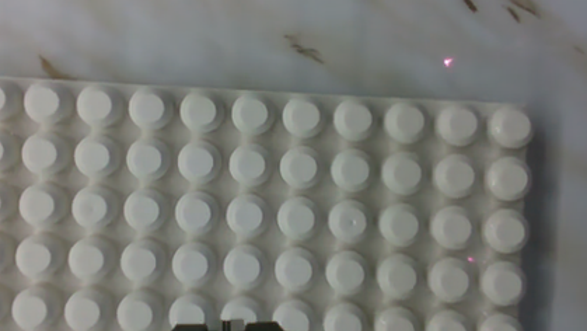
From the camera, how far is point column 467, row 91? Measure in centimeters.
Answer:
That's 43.8 cm.
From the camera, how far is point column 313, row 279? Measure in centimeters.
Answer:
That's 39.7 cm.
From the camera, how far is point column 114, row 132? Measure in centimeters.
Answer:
That's 38.6 cm.
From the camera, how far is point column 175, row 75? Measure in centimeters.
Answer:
That's 42.0 cm.
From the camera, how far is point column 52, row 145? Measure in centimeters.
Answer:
That's 37.2 cm.
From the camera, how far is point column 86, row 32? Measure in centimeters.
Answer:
That's 41.5 cm.
